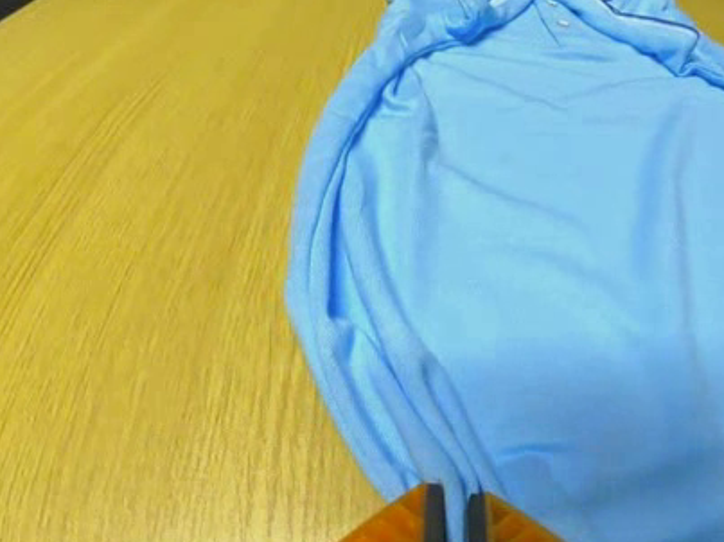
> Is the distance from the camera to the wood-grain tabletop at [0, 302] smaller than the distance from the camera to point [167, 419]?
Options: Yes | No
No
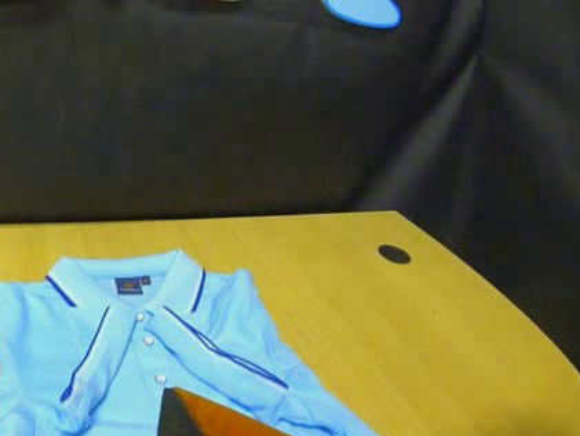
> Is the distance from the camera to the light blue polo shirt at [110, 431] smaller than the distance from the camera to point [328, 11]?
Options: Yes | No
Yes
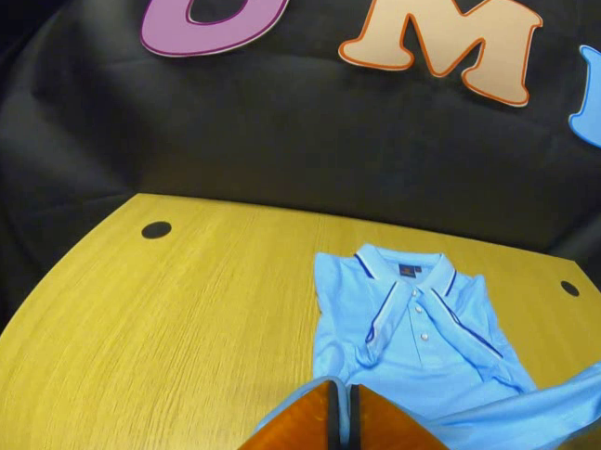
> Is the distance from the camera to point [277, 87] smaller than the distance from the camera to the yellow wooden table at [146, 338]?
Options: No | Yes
No
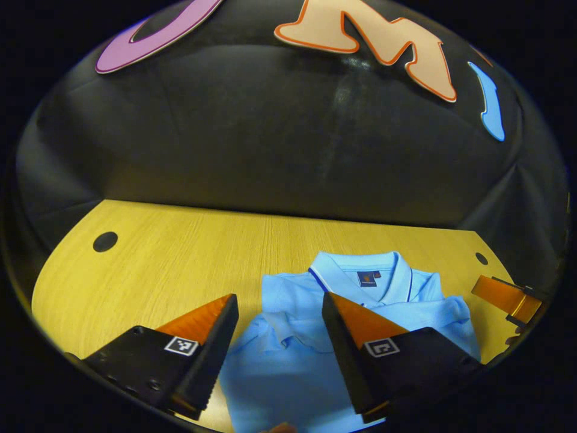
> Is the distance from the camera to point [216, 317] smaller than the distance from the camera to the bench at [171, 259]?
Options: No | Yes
Yes
